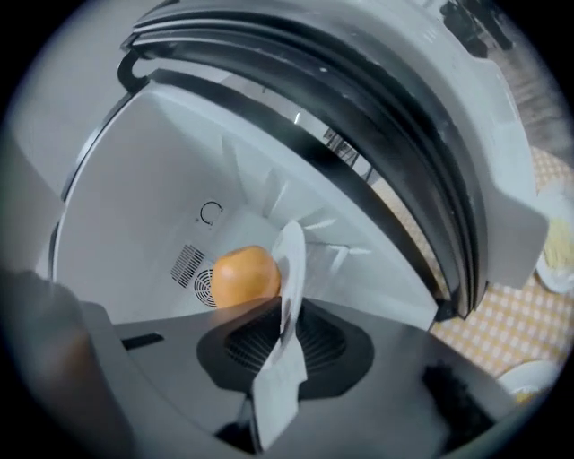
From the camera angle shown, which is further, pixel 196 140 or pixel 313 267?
pixel 313 267

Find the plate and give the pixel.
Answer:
(289,268)

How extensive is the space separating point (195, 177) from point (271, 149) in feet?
0.63

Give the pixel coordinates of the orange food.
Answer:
(244, 276)

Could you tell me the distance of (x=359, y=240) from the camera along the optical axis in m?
0.10

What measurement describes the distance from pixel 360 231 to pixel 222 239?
243mm

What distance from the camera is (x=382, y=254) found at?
96 mm

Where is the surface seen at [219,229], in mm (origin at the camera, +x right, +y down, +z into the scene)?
(-137, 1, 252)

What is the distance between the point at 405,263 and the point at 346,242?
2.32 inches

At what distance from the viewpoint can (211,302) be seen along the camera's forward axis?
236mm

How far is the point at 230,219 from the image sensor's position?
0.26 metres

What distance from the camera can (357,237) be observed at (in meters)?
0.10

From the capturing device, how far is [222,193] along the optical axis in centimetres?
25.3

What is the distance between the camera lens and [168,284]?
0.723 ft

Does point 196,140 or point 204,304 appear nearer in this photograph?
point 196,140

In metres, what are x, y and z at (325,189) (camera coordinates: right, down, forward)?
(0.023, -0.025, 0.080)

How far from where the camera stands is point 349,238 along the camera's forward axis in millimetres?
112

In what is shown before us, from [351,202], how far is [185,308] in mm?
354

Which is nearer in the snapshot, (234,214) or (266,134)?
(266,134)
